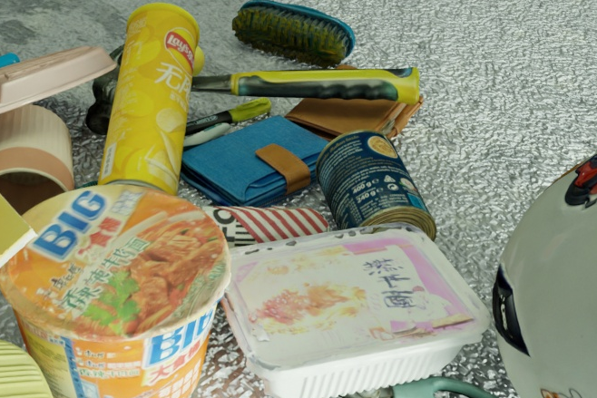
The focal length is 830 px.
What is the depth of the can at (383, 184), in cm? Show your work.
Edges: (374, 131), (430, 238)
Real size across the line of sight ≈ 10.3 cm
Size in the image = √((430 − 374)² + (238 − 131)²) = 121 px
Distance = focal length × real size / size in the image = 830 × 10.3 / 121 = 70.7 cm
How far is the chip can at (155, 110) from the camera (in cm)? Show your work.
Edges: (168, 3), (138, 184)
Real size across the line of sight ≈ 16.5 cm
Size in the image = √((168 − 138)² + (184 − 3)²) = 183 px
Distance = focal length × real size / size in the image = 830 × 16.5 / 183 = 74.8 cm
